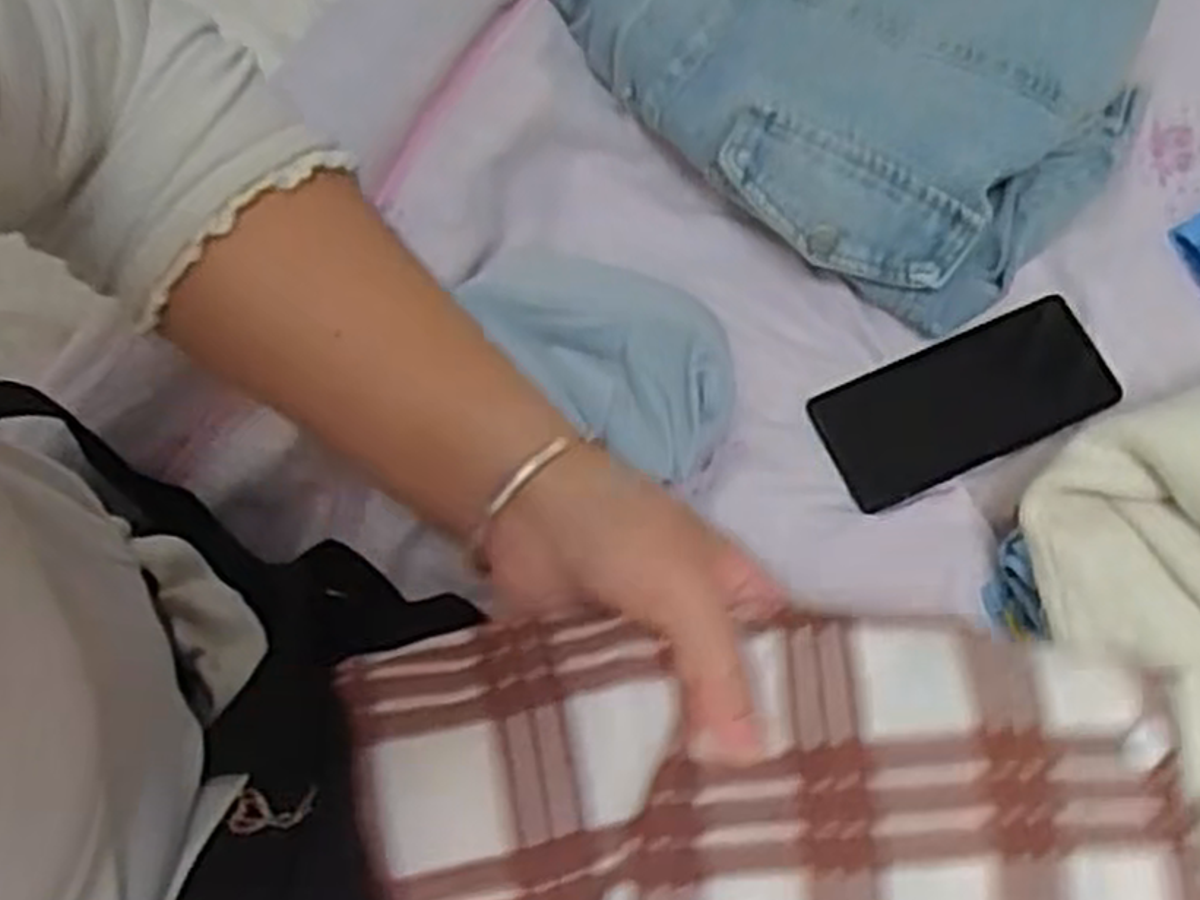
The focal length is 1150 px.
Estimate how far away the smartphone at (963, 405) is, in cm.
65.1
